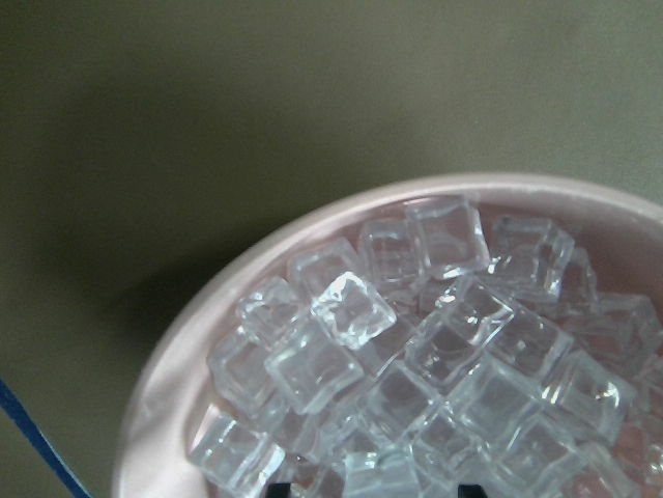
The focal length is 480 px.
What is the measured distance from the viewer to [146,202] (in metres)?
0.216

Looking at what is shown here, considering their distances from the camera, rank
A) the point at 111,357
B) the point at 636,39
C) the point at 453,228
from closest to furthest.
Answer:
the point at 453,228
the point at 636,39
the point at 111,357

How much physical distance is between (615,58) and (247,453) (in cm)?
21.3

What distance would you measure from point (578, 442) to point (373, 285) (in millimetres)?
91

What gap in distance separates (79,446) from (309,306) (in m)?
0.170

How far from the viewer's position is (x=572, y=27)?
7.58 inches

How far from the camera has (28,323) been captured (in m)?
0.231

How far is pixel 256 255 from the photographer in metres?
0.118

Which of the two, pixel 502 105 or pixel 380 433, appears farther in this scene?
pixel 502 105

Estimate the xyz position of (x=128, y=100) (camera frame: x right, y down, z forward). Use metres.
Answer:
(-0.088, -0.063, 0.206)

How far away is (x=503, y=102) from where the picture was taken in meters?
0.200

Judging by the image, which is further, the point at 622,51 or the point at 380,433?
the point at 622,51

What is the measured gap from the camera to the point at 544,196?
12.2 centimetres

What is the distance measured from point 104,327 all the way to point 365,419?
0.452 ft

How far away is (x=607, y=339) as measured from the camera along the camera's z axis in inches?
6.55

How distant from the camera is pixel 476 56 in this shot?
0.197 m

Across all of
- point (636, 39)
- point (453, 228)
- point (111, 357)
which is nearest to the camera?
point (453, 228)

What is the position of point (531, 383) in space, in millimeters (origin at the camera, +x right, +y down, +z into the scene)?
(68, 46, 164)

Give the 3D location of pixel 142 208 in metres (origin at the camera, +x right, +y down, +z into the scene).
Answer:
(-0.086, -0.018, 0.216)

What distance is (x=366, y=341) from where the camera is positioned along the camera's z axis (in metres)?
0.163

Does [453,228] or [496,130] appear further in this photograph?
[496,130]

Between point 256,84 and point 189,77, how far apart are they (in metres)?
0.029

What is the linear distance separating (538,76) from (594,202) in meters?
0.104
